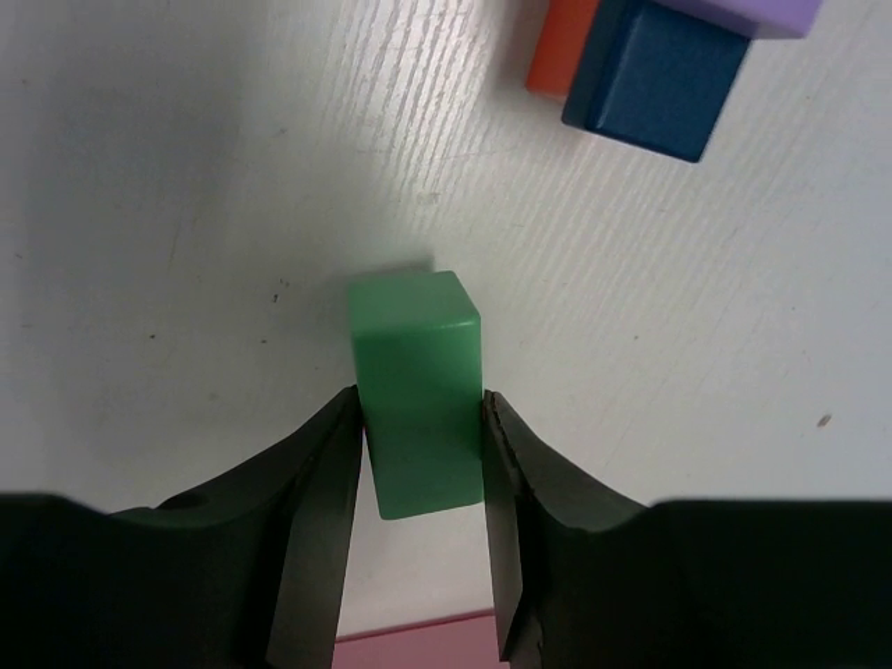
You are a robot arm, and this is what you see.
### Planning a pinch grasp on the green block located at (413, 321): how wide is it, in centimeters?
2.9 cm

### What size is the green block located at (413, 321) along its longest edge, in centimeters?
6.5 cm

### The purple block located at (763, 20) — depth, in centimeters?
9.1 cm

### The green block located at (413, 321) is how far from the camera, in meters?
0.124 m

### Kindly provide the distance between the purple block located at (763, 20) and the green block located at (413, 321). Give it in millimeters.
85 mm

